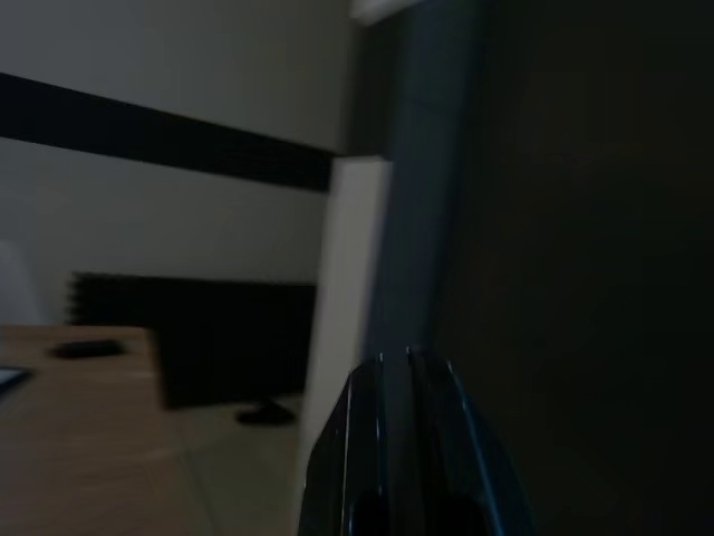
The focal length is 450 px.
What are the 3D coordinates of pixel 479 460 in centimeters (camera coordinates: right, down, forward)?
(2.0, 3.2, 7.2)

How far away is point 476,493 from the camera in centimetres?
6.7

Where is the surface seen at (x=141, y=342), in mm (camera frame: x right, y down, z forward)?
(-311, 114, 651)

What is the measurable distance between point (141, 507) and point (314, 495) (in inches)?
12.10

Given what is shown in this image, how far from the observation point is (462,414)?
0.079 metres

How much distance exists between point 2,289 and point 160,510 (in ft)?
2.826

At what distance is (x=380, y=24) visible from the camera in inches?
31.16

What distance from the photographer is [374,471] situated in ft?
0.236

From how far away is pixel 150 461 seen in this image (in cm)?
36.0

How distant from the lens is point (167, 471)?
35.1cm

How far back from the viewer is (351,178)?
766mm

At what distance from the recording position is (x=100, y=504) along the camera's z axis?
307 mm

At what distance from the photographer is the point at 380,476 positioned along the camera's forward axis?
72 mm

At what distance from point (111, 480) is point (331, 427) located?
1.087 feet

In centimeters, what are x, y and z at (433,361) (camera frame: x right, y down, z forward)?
(1.7, 2.1, 9.7)
